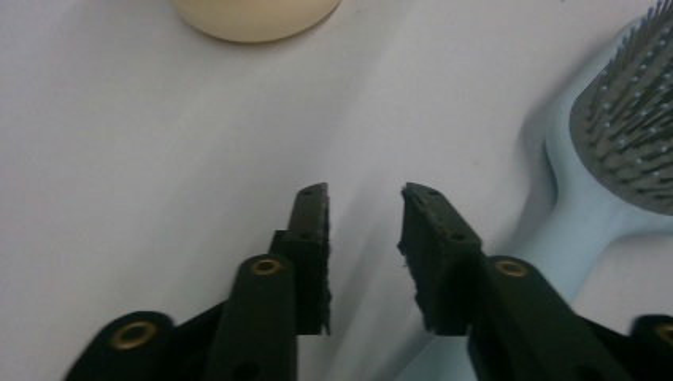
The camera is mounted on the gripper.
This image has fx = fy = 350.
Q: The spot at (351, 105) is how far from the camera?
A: 16.7 cm.
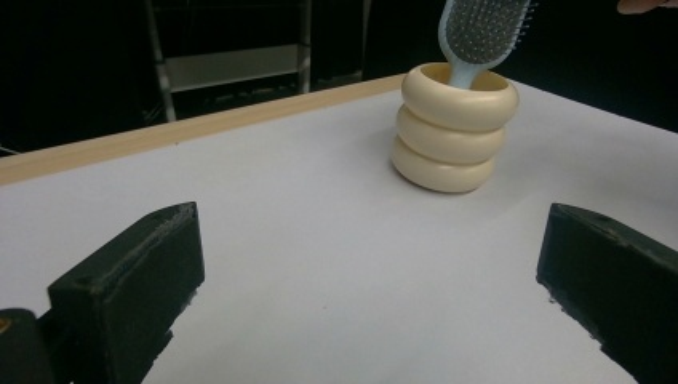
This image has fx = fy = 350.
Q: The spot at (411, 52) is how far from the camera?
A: 141.0 cm.
